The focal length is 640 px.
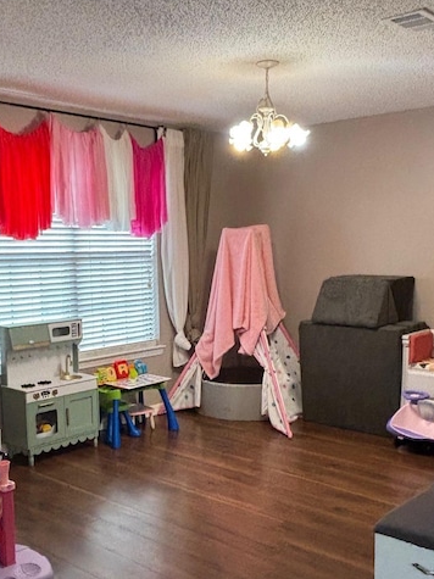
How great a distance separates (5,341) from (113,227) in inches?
51.8

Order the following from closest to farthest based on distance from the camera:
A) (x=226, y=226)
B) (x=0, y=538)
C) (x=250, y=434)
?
(x=0, y=538), (x=250, y=434), (x=226, y=226)

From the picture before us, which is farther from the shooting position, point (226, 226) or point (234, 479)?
point (226, 226)

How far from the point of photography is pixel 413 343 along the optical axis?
15.3 feet

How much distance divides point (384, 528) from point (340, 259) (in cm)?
364

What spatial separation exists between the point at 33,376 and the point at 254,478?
169 cm

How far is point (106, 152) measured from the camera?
16.3 ft

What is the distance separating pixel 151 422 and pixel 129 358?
22.4 inches

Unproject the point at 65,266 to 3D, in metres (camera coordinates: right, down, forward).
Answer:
(-1.15, -0.17, 4.86)

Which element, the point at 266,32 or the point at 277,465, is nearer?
the point at 266,32

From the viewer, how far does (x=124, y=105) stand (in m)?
4.73

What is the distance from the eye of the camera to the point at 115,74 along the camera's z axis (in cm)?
386

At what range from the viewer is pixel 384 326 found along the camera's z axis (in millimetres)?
4899

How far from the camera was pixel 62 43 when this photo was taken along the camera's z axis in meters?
3.25

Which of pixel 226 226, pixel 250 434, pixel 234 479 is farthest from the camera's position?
pixel 226 226

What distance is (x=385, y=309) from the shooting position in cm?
493

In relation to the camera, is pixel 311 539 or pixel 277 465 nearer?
pixel 311 539

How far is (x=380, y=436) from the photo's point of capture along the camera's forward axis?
15.6ft

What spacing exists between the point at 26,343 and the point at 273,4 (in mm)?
2659

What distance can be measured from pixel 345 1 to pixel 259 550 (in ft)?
8.05

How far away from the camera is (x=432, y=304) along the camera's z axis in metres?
5.16

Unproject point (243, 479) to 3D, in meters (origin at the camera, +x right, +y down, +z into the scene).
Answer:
(0.16, 1.17, 3.89)

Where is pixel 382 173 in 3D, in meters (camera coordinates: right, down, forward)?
(1.33, -0.92, 5.33)
